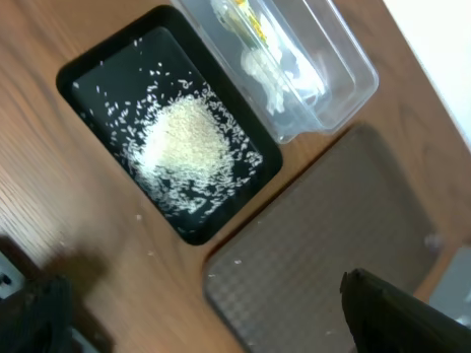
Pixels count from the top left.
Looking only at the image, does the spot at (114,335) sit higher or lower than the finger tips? Lower
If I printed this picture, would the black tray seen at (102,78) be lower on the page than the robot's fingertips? No
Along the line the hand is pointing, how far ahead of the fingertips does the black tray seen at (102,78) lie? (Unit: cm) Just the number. 35.0
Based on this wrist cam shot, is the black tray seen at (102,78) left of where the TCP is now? Yes
